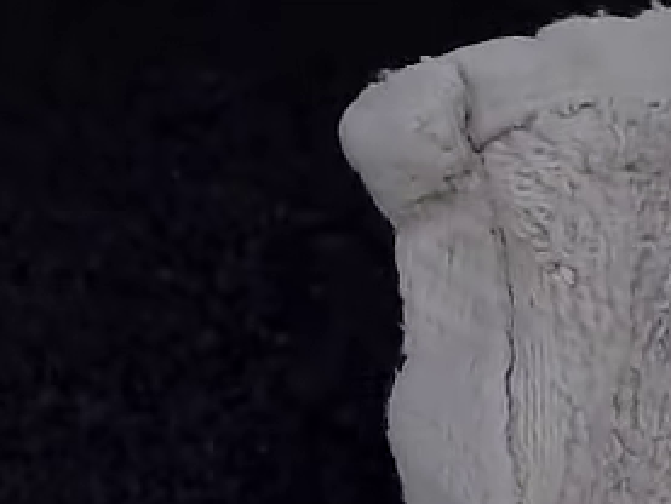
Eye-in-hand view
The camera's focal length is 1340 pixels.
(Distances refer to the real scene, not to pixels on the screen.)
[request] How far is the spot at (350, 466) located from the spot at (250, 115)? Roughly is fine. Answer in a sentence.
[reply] The Euclidean distance from the spot at (350, 466) to the spot at (250, 115) measures 5 centimetres.
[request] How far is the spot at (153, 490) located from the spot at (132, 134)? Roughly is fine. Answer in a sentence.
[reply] The Euclidean distance from the spot at (153, 490) to the spot at (132, 134) measures 5 centimetres.
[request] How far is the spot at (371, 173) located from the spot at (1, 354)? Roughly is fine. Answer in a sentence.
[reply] The Euclidean distance from the spot at (371, 173) to the spot at (1, 354) measures 5 centimetres.
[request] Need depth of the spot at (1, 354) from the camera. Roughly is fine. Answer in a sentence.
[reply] The distance from the camera to the spot at (1, 354) comes out to 17 centimetres.
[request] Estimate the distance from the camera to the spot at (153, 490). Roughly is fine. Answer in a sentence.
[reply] In camera coordinates, the spot at (153, 490) has a depth of 16 centimetres.
